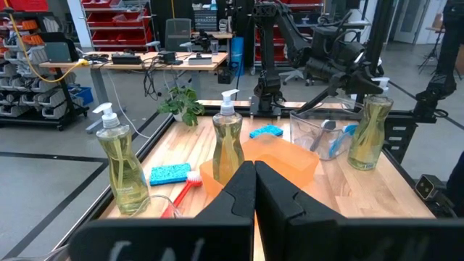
the far-edge soap bottle at (228, 156) left-right offset relative to the gripper (mm) = 24 to the left
remaining end effector advance to the far-edge soap bottle at (228, 156) (mm) = 351
